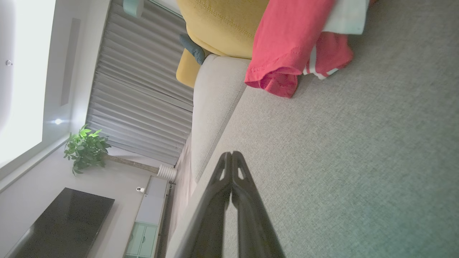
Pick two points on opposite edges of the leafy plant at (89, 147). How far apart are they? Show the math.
Real size ≈ 77.0 cm
Endpoints: (68, 160), (107, 138)
Size in pixels = √((107 - 68)² + (160 - 138)²) = 45 px
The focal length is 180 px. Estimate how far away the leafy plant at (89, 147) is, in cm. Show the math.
Distance = focal length × real size / size in pixels = 180 × 77.0 / 45 = 308.0 cm
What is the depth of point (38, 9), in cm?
203.5
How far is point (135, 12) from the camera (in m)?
2.599
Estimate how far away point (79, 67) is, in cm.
316.2
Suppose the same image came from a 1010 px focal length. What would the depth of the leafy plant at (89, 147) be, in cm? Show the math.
Distance = focal length × real size / size in pixels = 1010 × 77.0 / 45 = 1728.2 cm
